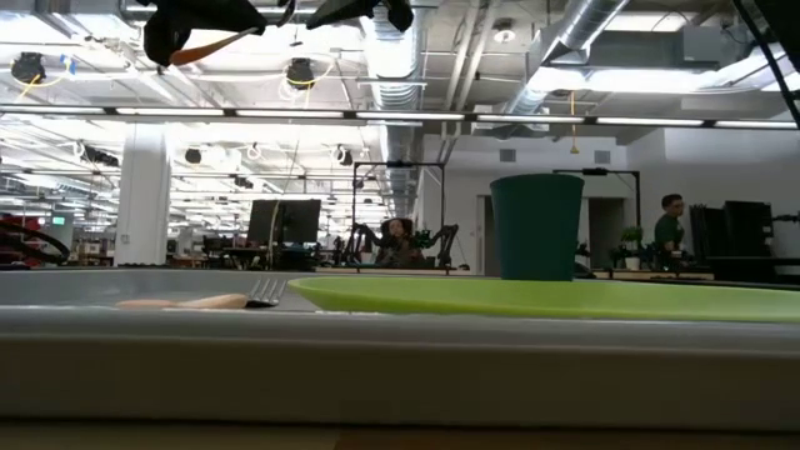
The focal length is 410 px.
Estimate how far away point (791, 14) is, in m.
0.369
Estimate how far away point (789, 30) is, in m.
0.376
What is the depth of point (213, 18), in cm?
37.9
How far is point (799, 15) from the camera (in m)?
0.364
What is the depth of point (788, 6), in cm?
36.8
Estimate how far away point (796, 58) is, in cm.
38.1
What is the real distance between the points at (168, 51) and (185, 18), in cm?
5.3
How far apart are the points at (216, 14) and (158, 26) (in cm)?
7.2
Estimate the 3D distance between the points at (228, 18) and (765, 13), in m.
0.509
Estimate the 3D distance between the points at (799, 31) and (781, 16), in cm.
2.1
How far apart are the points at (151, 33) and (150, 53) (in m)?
0.025
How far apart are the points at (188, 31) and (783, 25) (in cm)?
59.7
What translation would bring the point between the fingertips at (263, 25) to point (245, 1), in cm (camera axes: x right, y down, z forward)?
-1.2, -1.6, -1.4
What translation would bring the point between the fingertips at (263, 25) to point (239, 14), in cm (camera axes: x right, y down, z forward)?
-1.5, 0.0, -2.2
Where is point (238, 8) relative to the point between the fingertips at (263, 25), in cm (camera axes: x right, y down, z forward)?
-1.6, -0.6, -2.1
